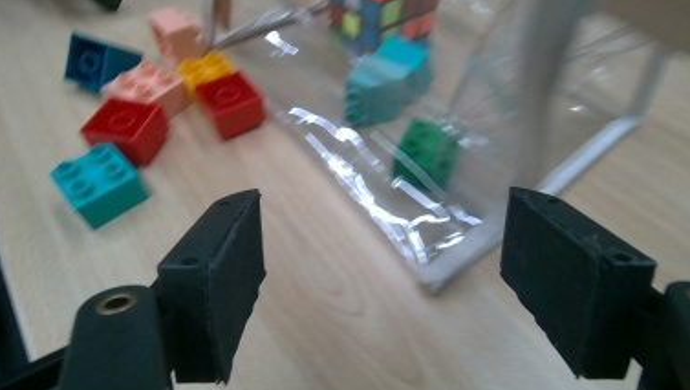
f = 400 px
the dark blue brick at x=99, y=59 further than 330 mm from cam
No
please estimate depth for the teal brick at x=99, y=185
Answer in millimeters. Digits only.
196
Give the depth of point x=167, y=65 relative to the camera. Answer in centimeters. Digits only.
28.8
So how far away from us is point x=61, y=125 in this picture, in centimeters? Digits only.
24.7
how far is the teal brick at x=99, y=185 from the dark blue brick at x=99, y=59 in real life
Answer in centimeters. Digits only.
11.0
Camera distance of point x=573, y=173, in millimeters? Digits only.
229
